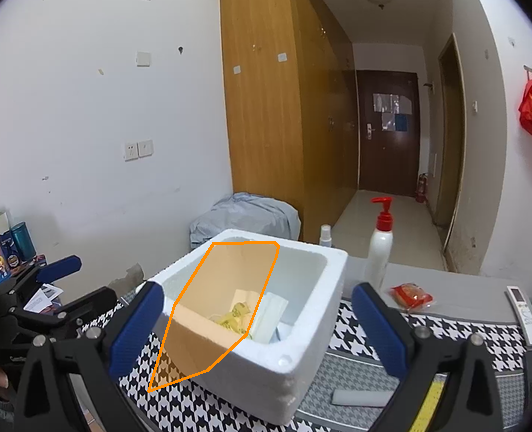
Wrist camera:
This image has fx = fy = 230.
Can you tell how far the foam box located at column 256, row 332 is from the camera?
0.25 m

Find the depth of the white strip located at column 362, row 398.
0.20 m

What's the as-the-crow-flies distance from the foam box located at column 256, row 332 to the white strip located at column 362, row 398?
0.17 m

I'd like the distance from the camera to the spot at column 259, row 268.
0.32 m

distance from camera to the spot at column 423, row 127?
2.76 m

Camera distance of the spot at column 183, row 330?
0.17 m

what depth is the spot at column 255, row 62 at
1.31 m

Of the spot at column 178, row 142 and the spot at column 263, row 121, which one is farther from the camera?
the spot at column 263, row 121

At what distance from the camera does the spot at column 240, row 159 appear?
1.67 m

